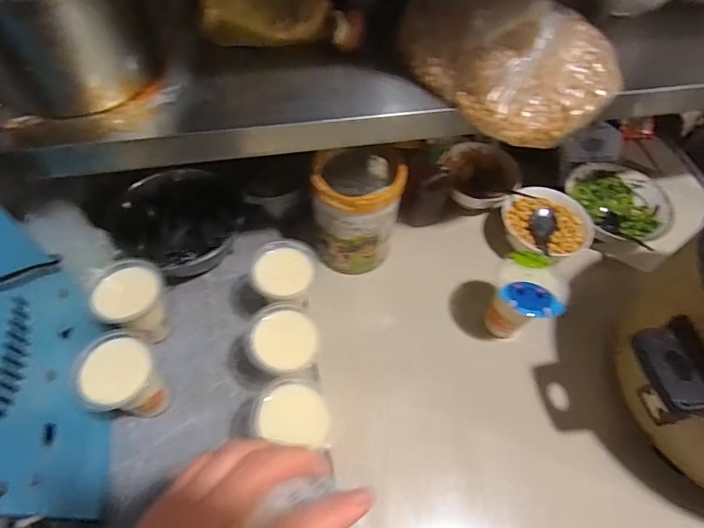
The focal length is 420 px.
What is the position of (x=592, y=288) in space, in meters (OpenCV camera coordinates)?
(0.365, 0.038, 0.645)

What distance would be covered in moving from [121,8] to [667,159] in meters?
1.004

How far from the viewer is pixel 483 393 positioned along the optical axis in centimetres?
59.1

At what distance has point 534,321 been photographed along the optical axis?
650mm

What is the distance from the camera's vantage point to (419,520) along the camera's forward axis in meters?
0.512

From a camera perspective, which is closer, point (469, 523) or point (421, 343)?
point (469, 523)

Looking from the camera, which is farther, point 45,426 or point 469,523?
point 469,523

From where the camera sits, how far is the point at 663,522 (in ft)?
1.706

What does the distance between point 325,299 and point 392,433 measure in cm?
21.4

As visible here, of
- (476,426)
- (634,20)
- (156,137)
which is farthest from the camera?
(634,20)

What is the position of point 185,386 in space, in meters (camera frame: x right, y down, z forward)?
(-0.231, 0.170, 0.591)

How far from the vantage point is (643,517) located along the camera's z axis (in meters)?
0.521

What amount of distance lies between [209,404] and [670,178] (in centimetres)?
96.6

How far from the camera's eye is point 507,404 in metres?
0.580

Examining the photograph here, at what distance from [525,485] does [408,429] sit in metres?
0.156

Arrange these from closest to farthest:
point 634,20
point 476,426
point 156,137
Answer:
1. point 156,137
2. point 476,426
3. point 634,20

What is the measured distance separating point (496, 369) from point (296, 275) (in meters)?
0.322

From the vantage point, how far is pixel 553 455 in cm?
54.6

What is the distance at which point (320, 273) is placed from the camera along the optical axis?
2.204 feet

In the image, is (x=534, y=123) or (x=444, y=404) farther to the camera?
(x=444, y=404)

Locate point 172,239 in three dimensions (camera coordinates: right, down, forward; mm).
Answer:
(-269, -36, 636)

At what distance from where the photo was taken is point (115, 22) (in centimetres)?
44.0

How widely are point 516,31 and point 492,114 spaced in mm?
93
